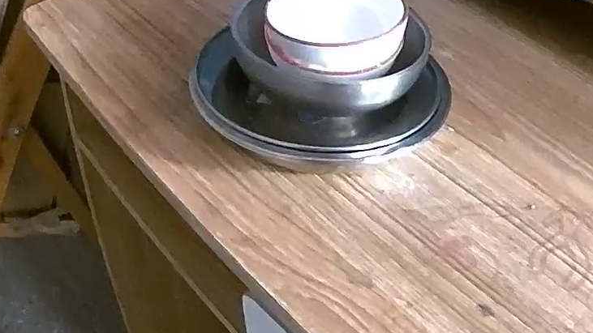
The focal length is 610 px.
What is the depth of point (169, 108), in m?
0.385
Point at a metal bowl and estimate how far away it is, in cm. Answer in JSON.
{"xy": [324, 95], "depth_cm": 34.0}
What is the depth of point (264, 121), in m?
0.344
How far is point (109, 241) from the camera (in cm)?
68.5
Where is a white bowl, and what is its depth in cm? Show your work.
Pixel: (329, 25)
Edges: (265, 16), (404, 34)
Span in pixels = √((404 - 265)² + (34 - 16)²) = 140 px
Real span ≈ 8.6 cm
Distance from the camera = focal length × real span / span in pixels = 610 × 8.6 / 140 = 37.5 cm
